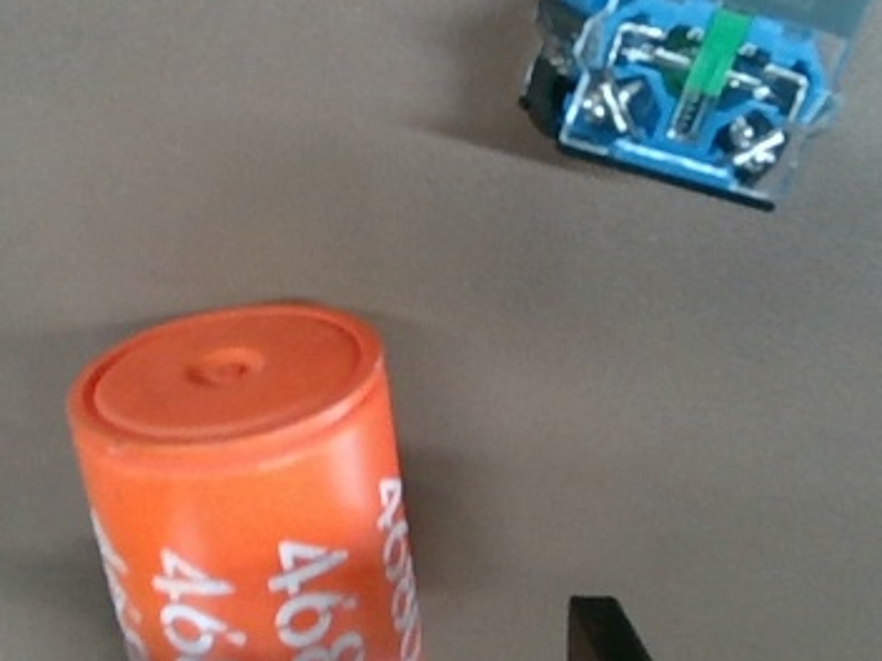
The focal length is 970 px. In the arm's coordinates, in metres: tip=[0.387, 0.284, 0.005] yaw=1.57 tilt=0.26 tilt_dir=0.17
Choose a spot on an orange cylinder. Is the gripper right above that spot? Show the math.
Orange cylinder: at (266, 584)
Going straight down, the gripper lands at: (288, 622)
Offset right in the picture ≈ -0.002 m
Offset up in the picture ≈ 0.029 m
Picture right, in the arm's axes = (cos(yaw), sin(yaw)) = (cos(1.57), sin(1.57)) = (0.001, 1.000)
Picture up, in the arm's axes = (-sin(yaw), cos(yaw)) = (-1.000, 0.001)
Move = offset right × picture right + offset up × picture up = -0.002 × (0.001, 1.000) + 0.029 × (-1.000, 0.001) = (-0.029, -0.002) m
Goal = tip + move = (0.387, 0.284) + (-0.029, -0.002) = (0.358, 0.282) m
Length of the move = √((-0.029)² + (-0.002)²) = 0.029 m
Lined up (within 0.02 m)? 0.029 ≥ 0.02, so no
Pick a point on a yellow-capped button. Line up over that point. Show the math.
Yellow-capped button: at (717, 21)
Going straight down, the gripper lands at: (288, 622)
Offset right in the picture ≈ 0.059 m
Offset up in the picture ≈ 0.099 m
Picture right, in the arm's axes = (cos(yaw), sin(yaw)) = (cos(1.57), sin(1.57)) = (0.001, 1.000)
Picture up, in the arm's axes = (-sin(yaw), cos(yaw)) = (-1.000, 0.001)
Move = offset right × picture right + offset up × picture up = 0.059 × (0.001, 1.000) + 0.099 × (-1.000, 0.001) = (-0.099, 0.059) m
Goal = tip + move = (0.387, 0.284) + (-0.099, 0.059) = (0.288, 0.343) m
Length of the move = √((-0.099)² + 0.059²) = 0.115 m
Lined up to begin with (within 0.02 m)? 0.115 ≥ 0.02, so no
